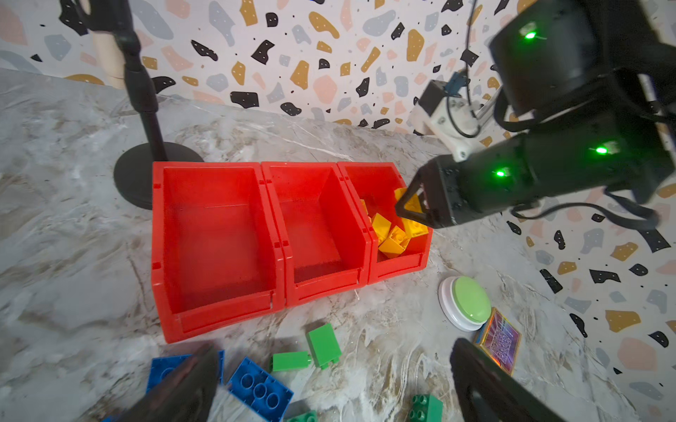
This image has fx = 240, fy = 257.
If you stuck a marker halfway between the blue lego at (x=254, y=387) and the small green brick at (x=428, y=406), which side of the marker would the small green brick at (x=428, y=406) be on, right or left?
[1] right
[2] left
1
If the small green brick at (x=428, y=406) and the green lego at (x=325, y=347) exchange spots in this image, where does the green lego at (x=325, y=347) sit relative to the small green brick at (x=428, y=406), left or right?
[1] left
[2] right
2
